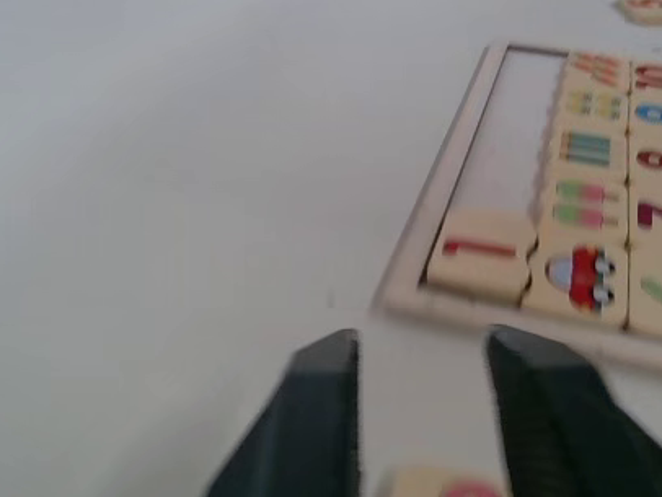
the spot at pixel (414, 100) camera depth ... 0.284 m.
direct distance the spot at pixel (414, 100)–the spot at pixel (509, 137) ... 0.051 m.
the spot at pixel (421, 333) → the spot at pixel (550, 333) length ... 0.035 m.
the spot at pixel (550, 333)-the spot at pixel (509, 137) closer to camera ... The spot at pixel (550, 333).
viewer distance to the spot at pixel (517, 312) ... 0.176 m.
